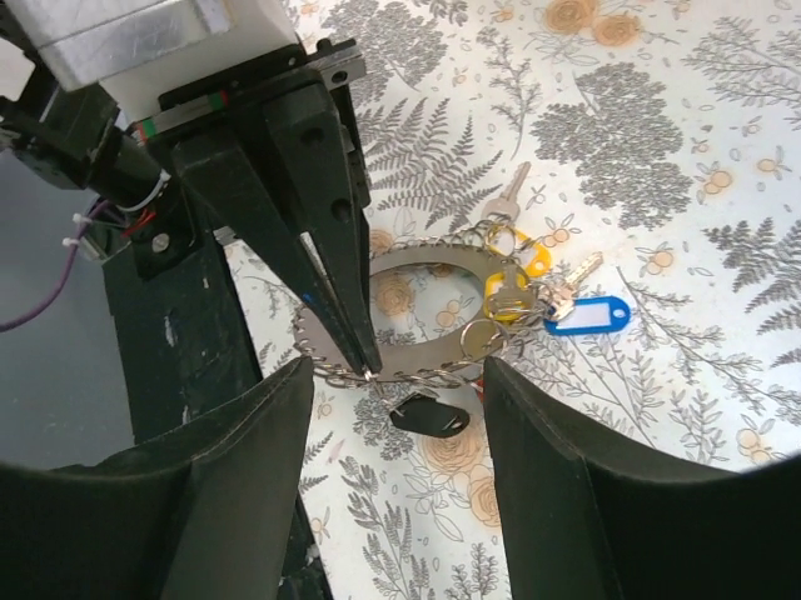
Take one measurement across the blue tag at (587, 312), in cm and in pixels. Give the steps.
Physical size ≈ 2.2 cm
Edge pixels: (586, 298), (589, 334)
Size in pixels = √((589 − 586)² + (334 − 298)²) = 36 px
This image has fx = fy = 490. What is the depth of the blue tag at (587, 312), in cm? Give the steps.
Distance = focal length × physical size ÷ size in pixels = 490 × 2.2 ÷ 36 = 29.9 cm
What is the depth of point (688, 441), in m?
0.251
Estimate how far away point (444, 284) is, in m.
0.333
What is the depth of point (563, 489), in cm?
7.5
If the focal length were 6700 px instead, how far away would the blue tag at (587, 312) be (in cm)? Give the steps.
Distance = focal length × physical size ÷ size in pixels = 6700 × 2.2 ÷ 36 = 409.4 cm
